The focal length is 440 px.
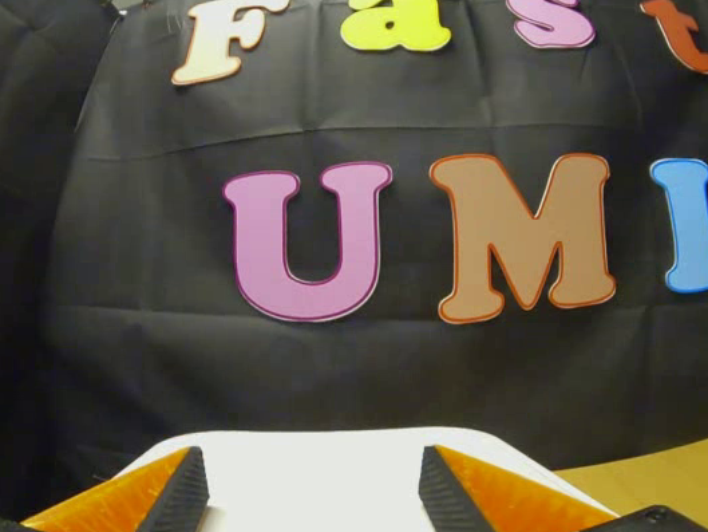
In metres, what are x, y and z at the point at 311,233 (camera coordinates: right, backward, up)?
(-0.069, -0.677, 0.059)

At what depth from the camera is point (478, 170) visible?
629 mm

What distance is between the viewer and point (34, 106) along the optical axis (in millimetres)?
599

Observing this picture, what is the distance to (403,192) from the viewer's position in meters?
0.661

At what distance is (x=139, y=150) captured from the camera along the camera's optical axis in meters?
0.745

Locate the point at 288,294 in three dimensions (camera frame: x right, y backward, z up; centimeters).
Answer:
(-10.5, -67.4, -5.2)

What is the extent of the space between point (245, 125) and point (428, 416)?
25.93 inches

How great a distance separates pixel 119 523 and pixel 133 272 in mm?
721

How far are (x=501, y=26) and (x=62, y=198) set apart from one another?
994mm

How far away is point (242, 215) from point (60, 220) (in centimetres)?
43.4

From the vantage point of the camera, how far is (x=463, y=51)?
2.235ft

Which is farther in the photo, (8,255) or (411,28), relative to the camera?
(411,28)

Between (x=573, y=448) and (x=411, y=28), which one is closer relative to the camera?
(x=573, y=448)

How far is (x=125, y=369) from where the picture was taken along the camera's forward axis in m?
0.698

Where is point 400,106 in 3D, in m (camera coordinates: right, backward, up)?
(0.086, -0.681, 0.310)

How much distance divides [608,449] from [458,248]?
1.687 ft

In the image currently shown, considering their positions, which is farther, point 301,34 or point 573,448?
point 301,34

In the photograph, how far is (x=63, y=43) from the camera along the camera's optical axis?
641 mm

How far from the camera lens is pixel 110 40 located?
31.89 inches

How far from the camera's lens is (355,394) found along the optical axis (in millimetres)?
655

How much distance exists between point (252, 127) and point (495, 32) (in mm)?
521
